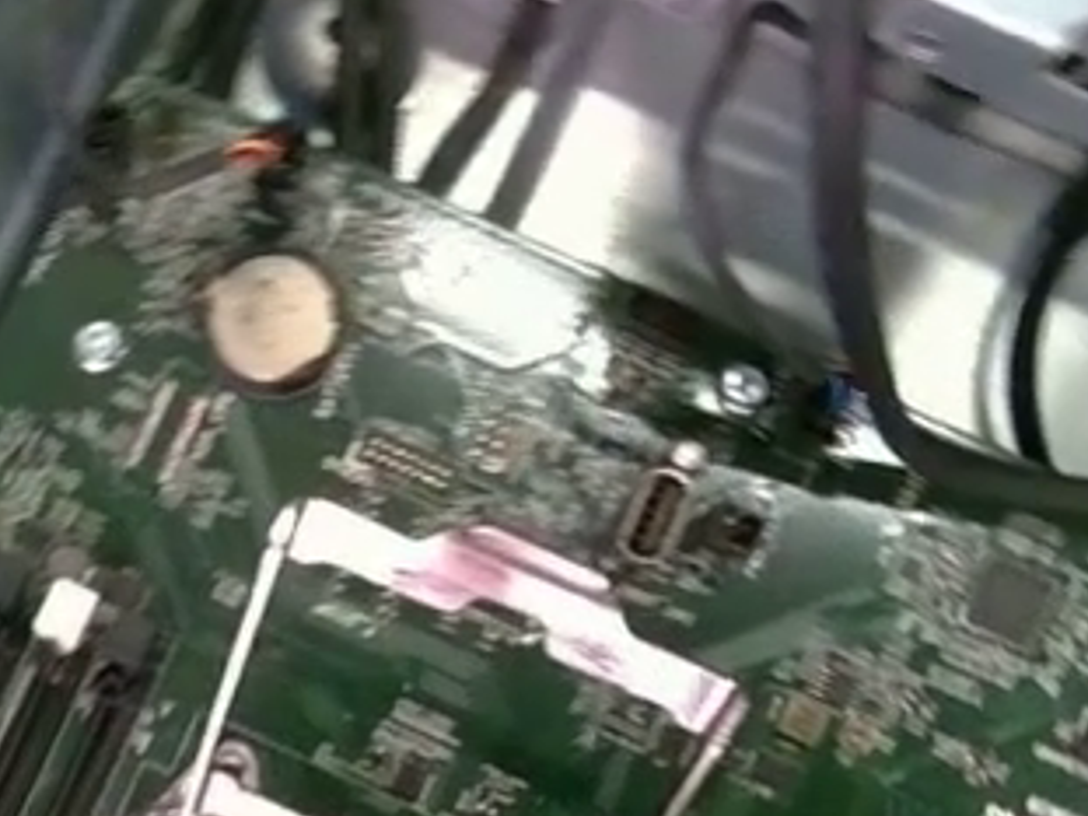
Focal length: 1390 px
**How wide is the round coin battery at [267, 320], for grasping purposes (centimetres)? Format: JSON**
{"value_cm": 2.2}

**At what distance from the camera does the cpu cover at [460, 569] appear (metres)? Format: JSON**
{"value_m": 0.213}

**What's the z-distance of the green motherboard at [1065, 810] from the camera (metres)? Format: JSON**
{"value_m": 0.213}

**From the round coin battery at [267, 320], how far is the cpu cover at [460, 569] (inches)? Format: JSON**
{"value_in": 1.9}

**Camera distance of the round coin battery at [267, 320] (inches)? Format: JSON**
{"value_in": 8.4}

